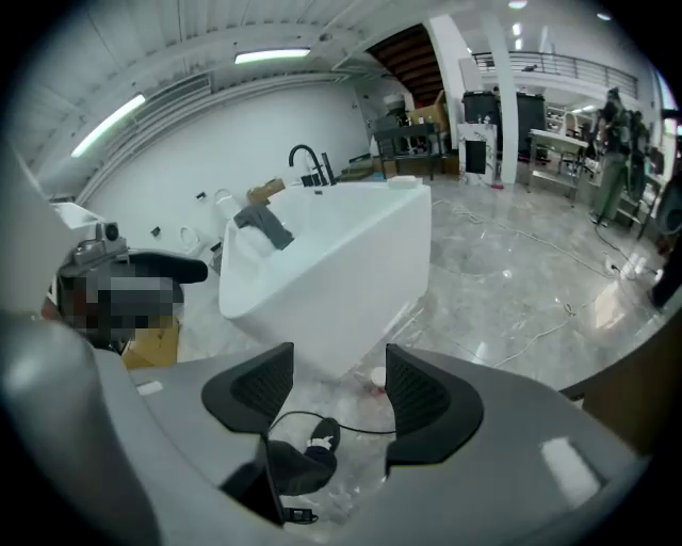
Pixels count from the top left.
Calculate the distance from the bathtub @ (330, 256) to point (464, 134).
Approximately 234.2 centimeters.
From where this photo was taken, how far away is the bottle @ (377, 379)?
Approximately 43.2 centimeters.
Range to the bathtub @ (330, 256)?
Approximately 35.1 centimeters.
